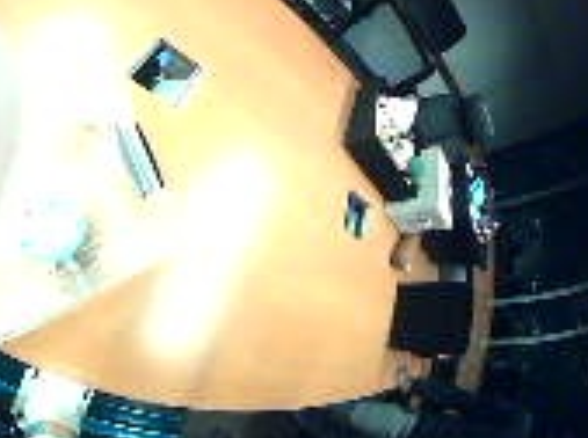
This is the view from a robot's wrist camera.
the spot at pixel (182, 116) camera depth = 52 cm
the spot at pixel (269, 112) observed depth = 71 cm
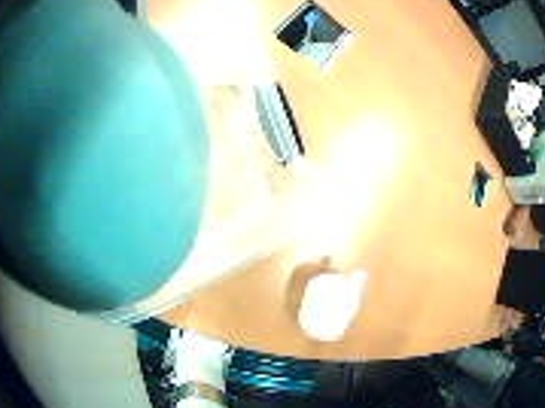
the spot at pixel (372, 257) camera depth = 52 cm
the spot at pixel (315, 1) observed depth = 43 cm
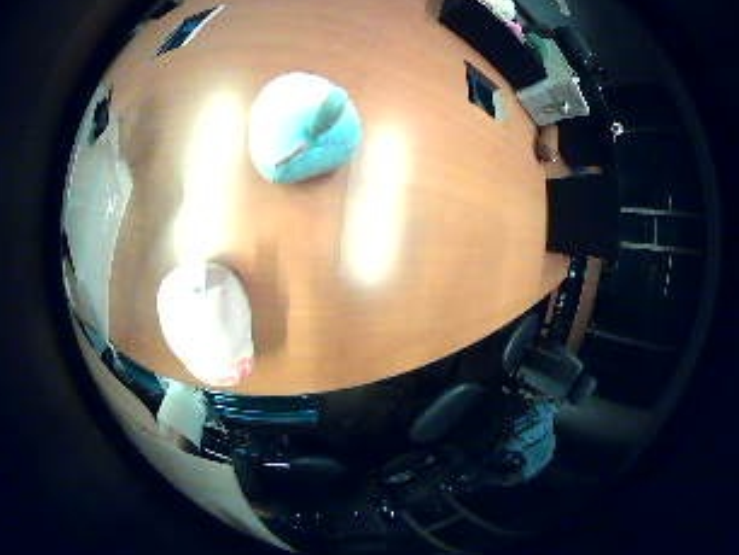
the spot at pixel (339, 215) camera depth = 22 cm
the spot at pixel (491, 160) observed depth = 29 cm
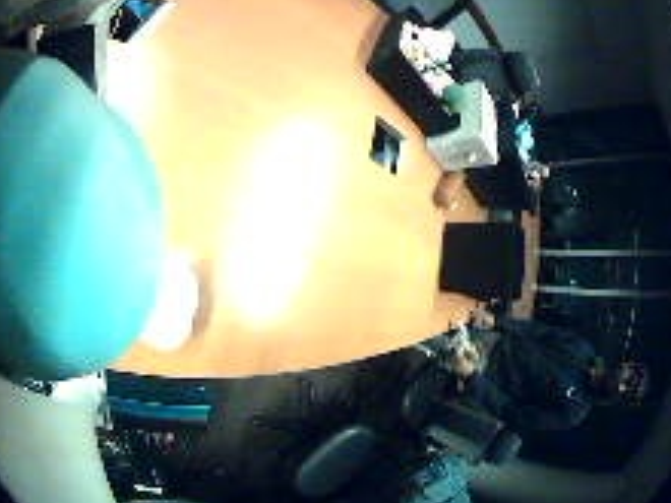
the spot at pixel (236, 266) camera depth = 42 cm
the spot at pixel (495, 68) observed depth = 107 cm
